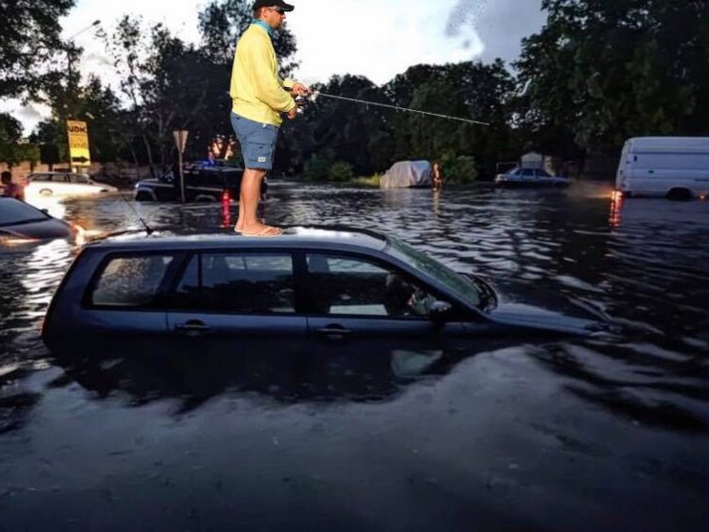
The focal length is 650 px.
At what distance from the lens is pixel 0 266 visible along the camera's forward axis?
32.5 ft

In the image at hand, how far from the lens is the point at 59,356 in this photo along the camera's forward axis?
5.01 metres

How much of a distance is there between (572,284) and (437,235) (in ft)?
19.0

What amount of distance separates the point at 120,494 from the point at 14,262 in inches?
328

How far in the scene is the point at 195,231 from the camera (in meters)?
5.44

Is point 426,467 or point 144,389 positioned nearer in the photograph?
point 426,467

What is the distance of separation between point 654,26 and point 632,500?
134 ft

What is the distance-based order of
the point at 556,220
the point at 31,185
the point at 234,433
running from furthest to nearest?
the point at 31,185
the point at 556,220
the point at 234,433

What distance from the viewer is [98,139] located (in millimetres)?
59342

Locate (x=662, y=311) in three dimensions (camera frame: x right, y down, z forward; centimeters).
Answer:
(327, 48, 683)

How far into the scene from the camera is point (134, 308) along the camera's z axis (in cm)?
481

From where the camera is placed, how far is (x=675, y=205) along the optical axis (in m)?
23.1

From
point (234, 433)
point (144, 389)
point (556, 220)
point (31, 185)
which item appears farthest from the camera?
point (31, 185)

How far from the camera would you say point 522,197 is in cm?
2944

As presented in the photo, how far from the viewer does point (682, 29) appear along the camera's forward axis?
36870 mm

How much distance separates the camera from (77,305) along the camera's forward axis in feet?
15.9

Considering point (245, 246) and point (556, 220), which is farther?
point (556, 220)

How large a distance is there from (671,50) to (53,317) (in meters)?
41.1

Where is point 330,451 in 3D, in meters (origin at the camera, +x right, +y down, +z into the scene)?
(-0.13, 1.01, 3.51)

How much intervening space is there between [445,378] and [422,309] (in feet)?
1.85

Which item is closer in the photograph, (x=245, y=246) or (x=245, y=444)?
(x=245, y=444)

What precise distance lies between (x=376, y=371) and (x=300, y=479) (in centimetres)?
145

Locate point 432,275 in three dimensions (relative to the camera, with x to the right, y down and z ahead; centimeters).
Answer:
(60, 7, 495)
